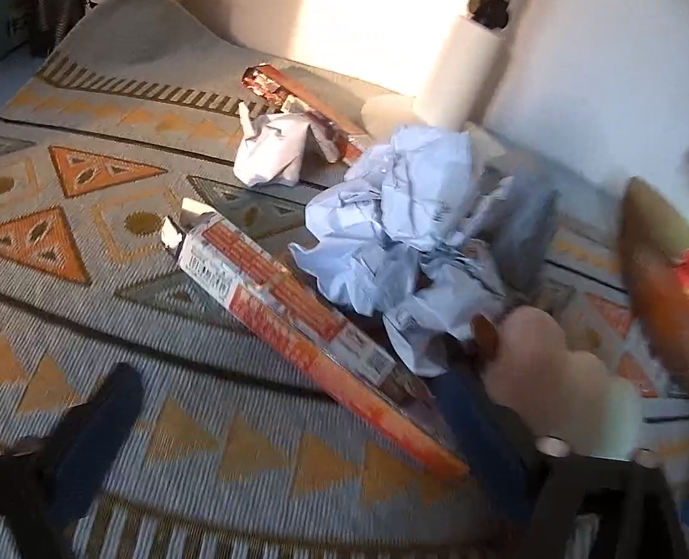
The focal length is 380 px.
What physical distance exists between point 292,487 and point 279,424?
0.080 feet

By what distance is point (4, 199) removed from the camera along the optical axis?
13.7 cm

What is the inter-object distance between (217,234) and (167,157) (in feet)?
0.280

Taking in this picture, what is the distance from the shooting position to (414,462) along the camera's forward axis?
5.44 inches

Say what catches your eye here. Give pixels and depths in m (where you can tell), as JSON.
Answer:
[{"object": "mesh pen cup", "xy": [57, 5]}, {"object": "big crumpled pale-blue paper wad", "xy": [407, 224], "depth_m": 0.140}, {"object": "long orange-and-white flat carton", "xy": [292, 308], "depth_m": 0.141}, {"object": "smaller crumpled white paper ball", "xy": [270, 151], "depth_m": 0.191}]

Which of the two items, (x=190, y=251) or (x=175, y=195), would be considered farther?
(x=175, y=195)

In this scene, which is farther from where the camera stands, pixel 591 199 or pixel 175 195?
pixel 591 199

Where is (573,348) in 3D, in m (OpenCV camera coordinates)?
(0.150, 0.045, 0.213)

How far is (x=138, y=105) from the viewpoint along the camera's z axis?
0.714ft

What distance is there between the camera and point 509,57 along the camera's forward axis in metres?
0.309

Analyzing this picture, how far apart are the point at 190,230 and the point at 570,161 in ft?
1.432

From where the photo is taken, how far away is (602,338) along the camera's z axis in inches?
9.12

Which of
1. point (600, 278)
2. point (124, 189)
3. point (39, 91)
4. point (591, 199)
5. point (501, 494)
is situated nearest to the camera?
point (501, 494)

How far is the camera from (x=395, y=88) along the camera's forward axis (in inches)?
13.62

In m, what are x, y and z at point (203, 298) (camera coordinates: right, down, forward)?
(-0.058, 0.008, 0.151)

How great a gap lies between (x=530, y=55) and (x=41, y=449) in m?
0.441

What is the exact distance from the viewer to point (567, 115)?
34.6 centimetres

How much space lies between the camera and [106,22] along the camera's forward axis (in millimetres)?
204
